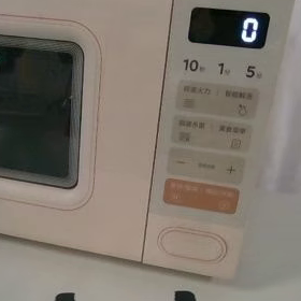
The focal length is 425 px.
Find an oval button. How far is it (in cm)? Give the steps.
Position in the image: (191, 245)
Opposite edges: (158, 239), (227, 249)
Span in pixels = sqrt((227 - 158)^2 + (249 - 239)^2) = 70 px
Actual span: about 5.8 cm
Depth = focal length * actual span / span in pixels = 425 * 5.8 / 70 = 35.2 cm
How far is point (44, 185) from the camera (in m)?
0.381
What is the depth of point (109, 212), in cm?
37.0
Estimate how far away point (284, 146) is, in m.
0.644
